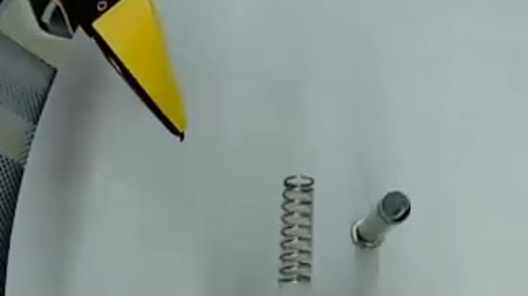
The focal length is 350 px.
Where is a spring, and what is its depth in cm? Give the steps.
Position in the image: (297, 197)
Edges: (295, 282), (297, 176)
Span in pixels = √((297 - 295)² + (282 - 176)²) = 106 px
True span ≈ 5.5 cm
Depth = focal length · true span / span in pixels = 350 · 5.5 / 106 = 18.2 cm
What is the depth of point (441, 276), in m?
0.167
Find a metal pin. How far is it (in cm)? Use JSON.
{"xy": [393, 207], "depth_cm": 11.8}
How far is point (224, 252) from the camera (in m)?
0.172
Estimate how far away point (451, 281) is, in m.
0.166
